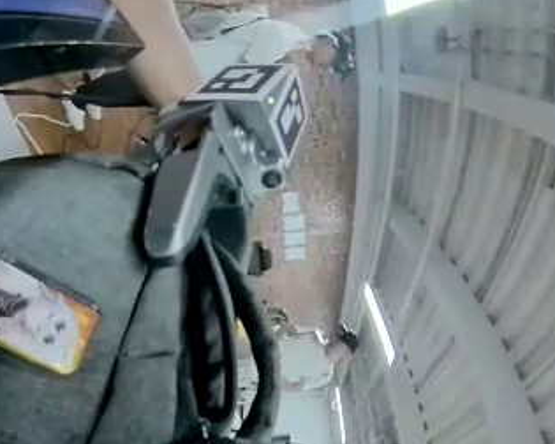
closer to viewer point (443, 363) vs point (372, 131) ... point (443, 363)
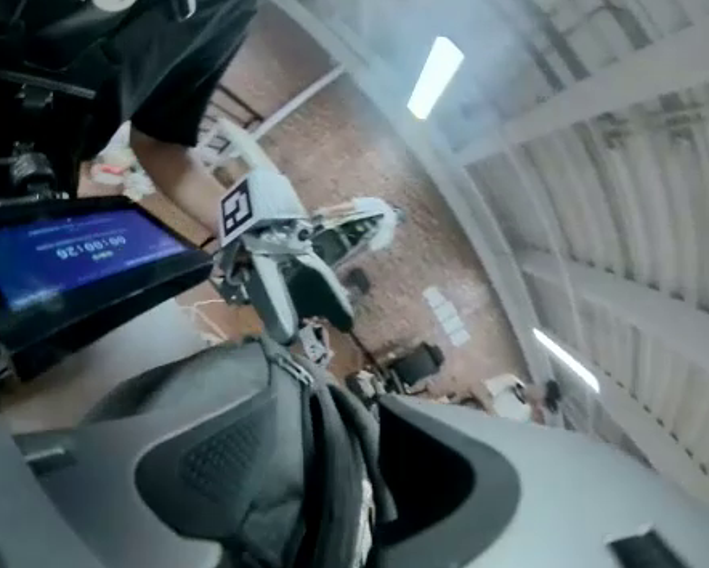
closer to viewer point (486, 190) vs point (498, 92) ... point (498, 92)
